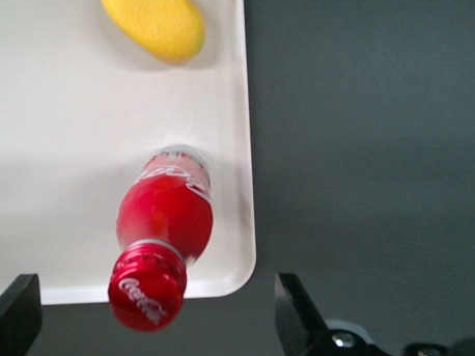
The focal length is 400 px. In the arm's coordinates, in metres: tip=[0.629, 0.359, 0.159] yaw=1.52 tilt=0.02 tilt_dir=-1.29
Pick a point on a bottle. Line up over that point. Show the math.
Bottle: at (166, 215)
Spot straight below the gripper: (153, 281)
Gap right in the picture ≈ 0.002 m
Gap up in the picture ≈ 0.015 m
Picture right, in the arm's axes = (cos(yaw), sin(yaw)) = (cos(1.52), sin(1.52)) = (0.051, 0.999)
Picture up, in the arm's axes = (-sin(yaw), cos(yaw)) = (-0.999, 0.051)
Move = gap right × picture right + gap up × picture up = 0.002 × (0.051, 0.999) + 0.015 × (-0.999, 0.051) = (-0.015, 0.003) m
New position = tip + move = (0.629, 0.359) + (-0.015, 0.003) = (0.614, 0.362) m
Length of the move = √((-0.015)² + 0.003²) = 0.015 m
Lined up before the move (within 0.02 m)? 0.015 < 0.02, so yes
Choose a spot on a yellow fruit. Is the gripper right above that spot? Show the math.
Yellow fruit: at (143, 2)
Spot straight below the gripper: (153, 281)
Gap right in the picture ≈ -0.015 m
Gap up in the picture ≈ 0.129 m
Picture right, in the arm's axes = (cos(yaw), sin(yaw)) = (cos(1.52), sin(1.52)) = (0.051, 0.999)
Picture up, in the arm's axes = (-sin(yaw), cos(yaw)) = (-0.999, 0.051)
Move = gap right × picture right + gap up × picture up = -0.015 × (0.051, 0.999) + 0.129 × (-0.999, 0.051) = (-0.130, -0.008) m
New position = tip + move = (0.629, 0.359) + (-0.130, -0.008) = (0.499, 0.351) m
Length of the move = √((-0.130)² + (-0.008)²) = 0.130 m
Lined up (within 0.02 m)? 0.130 ≥ 0.02, so no
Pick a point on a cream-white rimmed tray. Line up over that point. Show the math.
Cream-white rimmed tray: at (9, 116)
Spot straight below the gripper: (153, 281)
Gap right in the picture ≈ -0.128 m
Gap up in the picture ≈ 0.055 m
Picture right, in the arm's axes = (cos(yaw), sin(yaw)) = (cos(1.52), sin(1.52)) = (0.051, 0.999)
Picture up, in the arm's axes = (-sin(yaw), cos(yaw)) = (-0.999, 0.051)
Move = gap right × picture right + gap up × picture up = -0.128 × (0.051, 0.999) + 0.055 × (-0.999, 0.051) = (-0.061, -0.125) m
New position = tip + move = (0.629, 0.359) + (-0.061, -0.125) = (0.568, 0.234) m
Length of the move = √((-0.061)² + (-0.125)²) = 0.139 m
Lined up before the move (within 0.02 m)? 0.139 ≥ 0.02, so no
